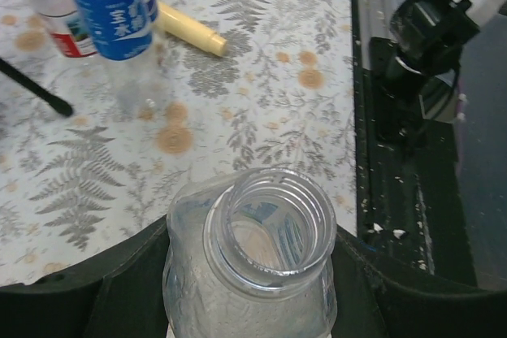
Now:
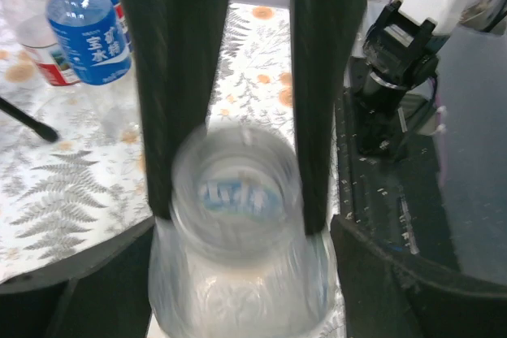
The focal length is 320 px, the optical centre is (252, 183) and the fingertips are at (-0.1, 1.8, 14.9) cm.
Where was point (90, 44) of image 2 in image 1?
[113, 17]
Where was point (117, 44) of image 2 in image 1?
[141, 18]
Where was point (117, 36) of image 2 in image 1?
[141, 10]
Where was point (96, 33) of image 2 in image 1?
[120, 6]
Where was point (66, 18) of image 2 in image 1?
out of view
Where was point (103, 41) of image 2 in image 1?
[127, 14]
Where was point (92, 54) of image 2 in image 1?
[114, 28]
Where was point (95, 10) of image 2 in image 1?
out of view
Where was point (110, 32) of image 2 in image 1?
[134, 5]
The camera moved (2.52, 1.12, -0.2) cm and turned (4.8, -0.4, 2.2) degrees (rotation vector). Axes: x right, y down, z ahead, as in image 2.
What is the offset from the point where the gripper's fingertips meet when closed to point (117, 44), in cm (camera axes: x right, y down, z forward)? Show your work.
In image 1: (141, 18)
Lens distortion: small
Corrected for the turn = (141, 18) rotated by (-4.8, 0.4, -2.2) degrees = (142, 55)
Shift in x = 142 - 117 = 25 px
Pixels from centre = 142 - 252 = -110 px
Depth = (focal length * move right - pixels from centre * move ahead) / shift = (320 * 2.52 - (-110) * (-0.2)) / 25 = (806.4 - 22) / 25 = 784.4 / 25 = 31.4 cm
Right of the camera ~ -13.5 cm
Down from the camera ~ -13.8 cm
From the fingertips = (right, down, depth) - fingertips = (-13.5, -13.8, 31.4) - (-0.1, 1.8, 14.9) = (-13.4, -15.6, 16.5) cm
Between the fingers? no
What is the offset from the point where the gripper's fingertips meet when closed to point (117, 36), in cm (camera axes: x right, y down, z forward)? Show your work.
In image 1: (141, 10)
Lens distortion: small
Corrected for the turn = (141, 10) rotated by (-4.8, 0.4, -2.2) degrees = (142, 48)
Shift in x = 142 - 117 = 25 px
Pixels from centre = 142 - 252 = -110 px
Depth = (focal length * move right - pixels from centre * move ahead) / shift = (320 * 2.52 - (-110) * (-0.2)) / 25 = (806.4 - 22) / 25 = 784.4 / 25 = 31.4 cm
Right of the camera ~ -13.5 cm
Down from the camera ~ -14.6 cm
From the fingertips = (right, down, depth) - fingertips = (-13.5, -14.6, 31.4) - (-0.1, 1.8, 14.9) = (-13.4, -16.4, 16.5) cm
Between the fingers? no
